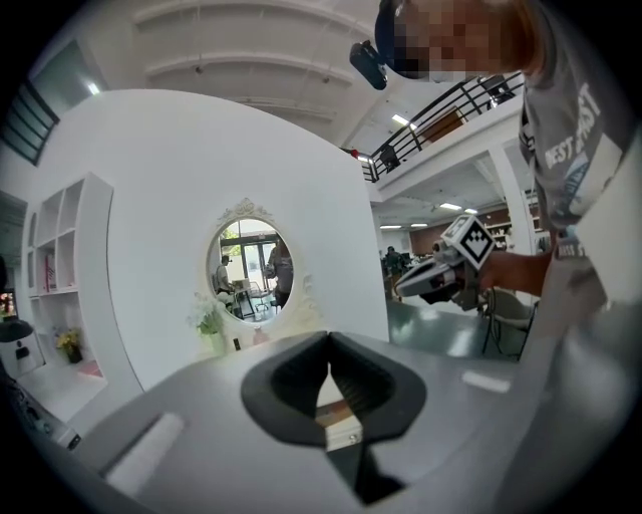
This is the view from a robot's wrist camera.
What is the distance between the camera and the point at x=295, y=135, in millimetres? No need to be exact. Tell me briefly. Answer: The depth of the point at x=295, y=135 is 957 millimeters.
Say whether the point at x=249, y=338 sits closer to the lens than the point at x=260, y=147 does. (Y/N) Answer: Y
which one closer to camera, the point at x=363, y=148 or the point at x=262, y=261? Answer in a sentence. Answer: Of the point at x=363, y=148 and the point at x=262, y=261, the one in front from the camera's view is the point at x=262, y=261.
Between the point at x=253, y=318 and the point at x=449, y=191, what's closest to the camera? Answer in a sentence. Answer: Of the point at x=253, y=318 and the point at x=449, y=191, the one in front from the camera's view is the point at x=253, y=318.
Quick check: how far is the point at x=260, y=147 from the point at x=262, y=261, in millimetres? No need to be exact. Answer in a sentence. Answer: The 3D distance between the point at x=260, y=147 and the point at x=262, y=261 comes to 760 millimeters.
